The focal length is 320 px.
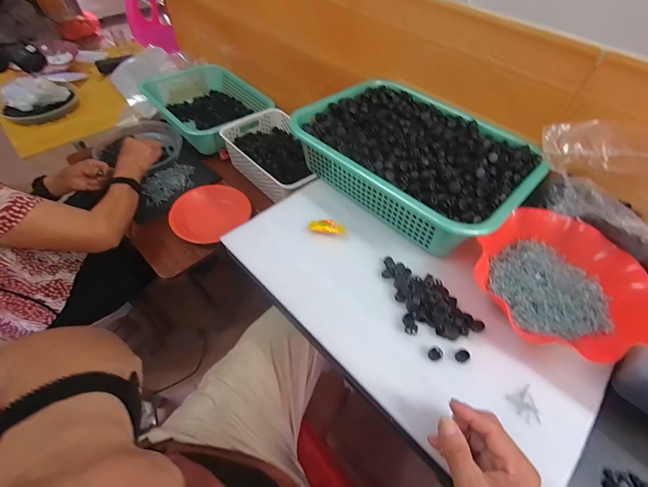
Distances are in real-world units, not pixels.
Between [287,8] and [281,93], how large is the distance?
0.295 metres

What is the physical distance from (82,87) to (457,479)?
5.091ft

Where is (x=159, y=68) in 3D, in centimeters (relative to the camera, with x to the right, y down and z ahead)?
(-63.6, -67.6, 122.0)

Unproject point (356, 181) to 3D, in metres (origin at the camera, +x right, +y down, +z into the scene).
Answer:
(0.053, -0.102, 0.523)

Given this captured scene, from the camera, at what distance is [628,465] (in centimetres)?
35.9

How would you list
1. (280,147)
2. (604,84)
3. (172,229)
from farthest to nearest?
(280,147)
(172,229)
(604,84)

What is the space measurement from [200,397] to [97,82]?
1345mm

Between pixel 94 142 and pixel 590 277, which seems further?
pixel 94 142

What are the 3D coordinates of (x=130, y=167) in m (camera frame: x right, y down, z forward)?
(-0.476, -0.186, 0.776)

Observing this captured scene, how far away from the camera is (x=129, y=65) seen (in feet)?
4.020

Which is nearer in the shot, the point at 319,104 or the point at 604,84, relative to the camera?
the point at 604,84

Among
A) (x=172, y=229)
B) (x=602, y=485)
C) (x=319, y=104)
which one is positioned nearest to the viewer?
(x=602, y=485)

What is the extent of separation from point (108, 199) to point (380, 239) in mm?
585

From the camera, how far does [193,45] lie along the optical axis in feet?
4.048

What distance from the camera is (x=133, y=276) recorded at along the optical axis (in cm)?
88.2

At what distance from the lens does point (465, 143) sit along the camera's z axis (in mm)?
555

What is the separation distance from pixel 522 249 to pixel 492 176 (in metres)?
0.124

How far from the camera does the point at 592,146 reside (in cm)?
49.0

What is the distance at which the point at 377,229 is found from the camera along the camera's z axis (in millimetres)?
535

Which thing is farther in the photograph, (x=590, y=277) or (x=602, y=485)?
(x=590, y=277)

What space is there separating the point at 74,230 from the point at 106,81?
0.938 metres

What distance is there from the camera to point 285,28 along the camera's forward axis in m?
1.210

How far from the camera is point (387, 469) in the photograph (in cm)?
94.4
